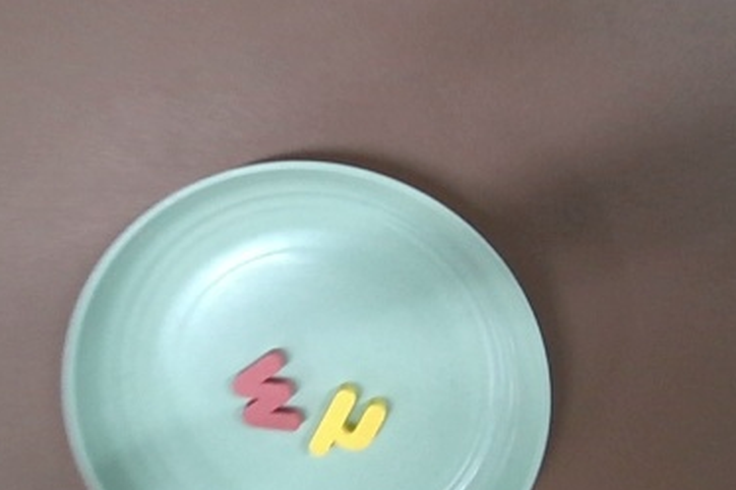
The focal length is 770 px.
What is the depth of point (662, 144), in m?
0.30
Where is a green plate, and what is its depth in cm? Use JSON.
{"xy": [333, 264], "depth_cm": 31.6}
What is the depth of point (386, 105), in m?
0.31
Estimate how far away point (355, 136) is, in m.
0.31
